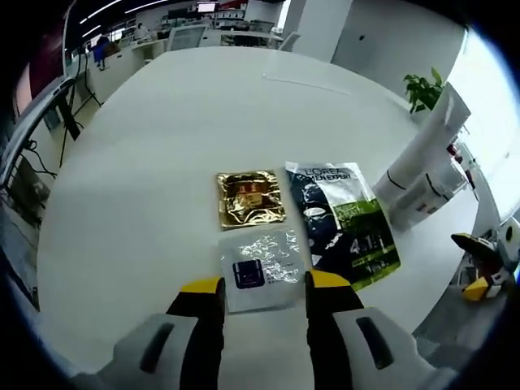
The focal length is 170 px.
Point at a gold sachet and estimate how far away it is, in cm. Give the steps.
Pixel: (250, 199)
Edges: (218, 202), (280, 195)
Size in pixels = √((280 - 218)² + (202 - 195)²) = 62 px
Actual size ≈ 6.4 cm
Distance = focal length · actual size / size in pixels = 170 · 6.4 / 62 = 17.5 cm
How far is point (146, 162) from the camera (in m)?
0.178
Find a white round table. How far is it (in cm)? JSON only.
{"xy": [162, 146], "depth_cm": 19.5}
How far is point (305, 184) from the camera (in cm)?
19.1
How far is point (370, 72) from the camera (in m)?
1.896
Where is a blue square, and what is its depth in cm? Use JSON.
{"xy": [249, 275], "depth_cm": 13.4}
